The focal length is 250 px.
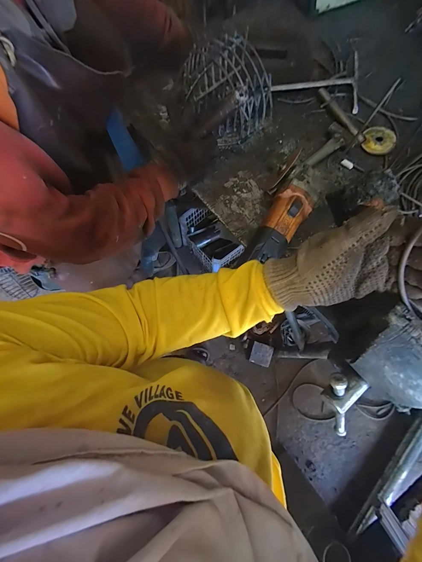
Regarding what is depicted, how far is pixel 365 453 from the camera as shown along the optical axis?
3.869ft

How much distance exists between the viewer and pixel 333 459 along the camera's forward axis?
1.190m

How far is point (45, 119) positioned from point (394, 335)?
47.0 cm

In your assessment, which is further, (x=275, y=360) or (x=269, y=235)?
(x=275, y=360)

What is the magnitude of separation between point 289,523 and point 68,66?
1.647 feet

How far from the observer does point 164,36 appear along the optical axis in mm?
518

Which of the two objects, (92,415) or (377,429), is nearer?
(92,415)

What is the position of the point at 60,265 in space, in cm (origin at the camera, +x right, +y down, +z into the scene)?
(-28.4, -3.0, 47.6)

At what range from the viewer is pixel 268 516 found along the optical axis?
0.216 m

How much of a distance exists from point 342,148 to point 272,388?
1.095 m

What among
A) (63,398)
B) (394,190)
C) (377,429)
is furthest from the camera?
(377,429)

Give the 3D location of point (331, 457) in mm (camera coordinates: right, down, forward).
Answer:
(567, 836, 1191)

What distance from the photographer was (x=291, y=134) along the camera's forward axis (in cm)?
59.1

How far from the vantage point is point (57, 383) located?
18.9cm

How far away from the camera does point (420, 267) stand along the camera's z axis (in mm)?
238

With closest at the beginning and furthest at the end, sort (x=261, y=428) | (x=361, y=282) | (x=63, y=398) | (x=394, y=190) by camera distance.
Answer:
1. (x=63, y=398)
2. (x=361, y=282)
3. (x=261, y=428)
4. (x=394, y=190)

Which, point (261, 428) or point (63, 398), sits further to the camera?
point (261, 428)

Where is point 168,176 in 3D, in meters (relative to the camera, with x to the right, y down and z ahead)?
(-0.078, -0.195, 0.469)

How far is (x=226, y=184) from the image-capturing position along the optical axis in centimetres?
55.0

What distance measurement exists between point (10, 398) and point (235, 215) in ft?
1.515

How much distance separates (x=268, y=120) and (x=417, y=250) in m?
0.503

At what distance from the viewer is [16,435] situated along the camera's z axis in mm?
144

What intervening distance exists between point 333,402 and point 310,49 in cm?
79.9
